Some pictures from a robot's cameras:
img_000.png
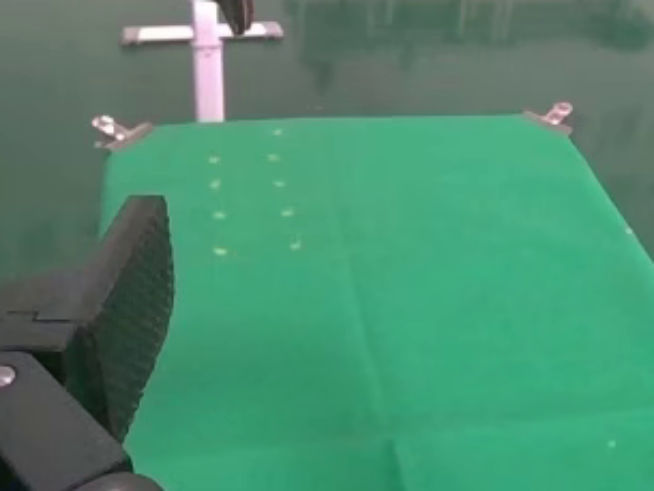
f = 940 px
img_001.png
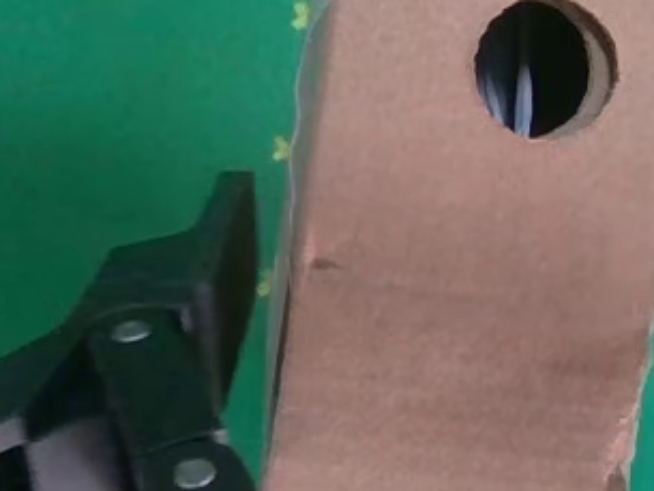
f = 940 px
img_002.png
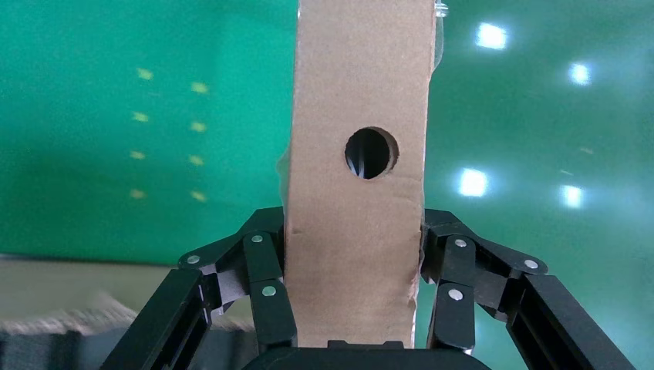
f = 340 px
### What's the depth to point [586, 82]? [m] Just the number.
0.593

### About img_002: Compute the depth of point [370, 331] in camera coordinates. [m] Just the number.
0.125

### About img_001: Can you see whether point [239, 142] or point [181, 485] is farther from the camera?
point [239, 142]

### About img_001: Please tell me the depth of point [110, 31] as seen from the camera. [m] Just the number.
0.368

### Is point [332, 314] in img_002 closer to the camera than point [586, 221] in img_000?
yes

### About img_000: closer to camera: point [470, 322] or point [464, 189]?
point [470, 322]

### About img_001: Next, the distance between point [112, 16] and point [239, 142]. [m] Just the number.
0.069

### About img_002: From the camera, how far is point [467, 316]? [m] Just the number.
0.083

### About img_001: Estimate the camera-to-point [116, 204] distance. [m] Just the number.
0.374

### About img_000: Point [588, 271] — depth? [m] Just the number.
1.029

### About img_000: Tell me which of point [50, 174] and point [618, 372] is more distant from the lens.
point [50, 174]

